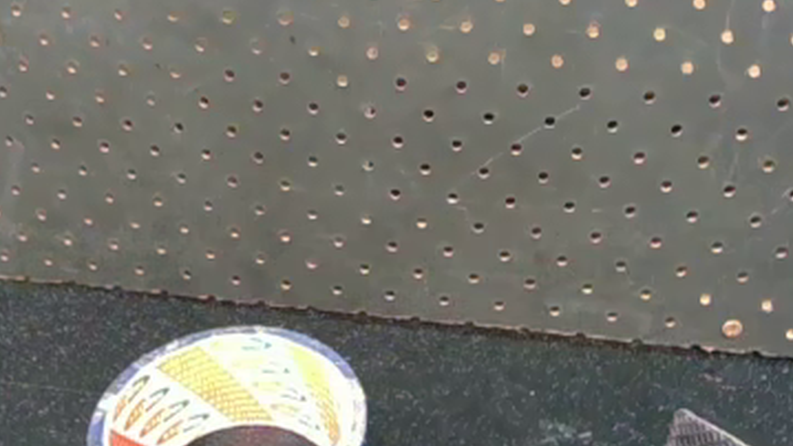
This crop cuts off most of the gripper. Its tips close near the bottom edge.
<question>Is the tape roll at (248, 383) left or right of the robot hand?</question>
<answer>left</answer>
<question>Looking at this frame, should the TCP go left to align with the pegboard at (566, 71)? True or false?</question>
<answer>false</answer>
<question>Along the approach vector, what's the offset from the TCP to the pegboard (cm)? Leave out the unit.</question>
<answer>21.5</answer>
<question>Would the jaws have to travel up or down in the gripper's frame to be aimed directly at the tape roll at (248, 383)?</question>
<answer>down</answer>
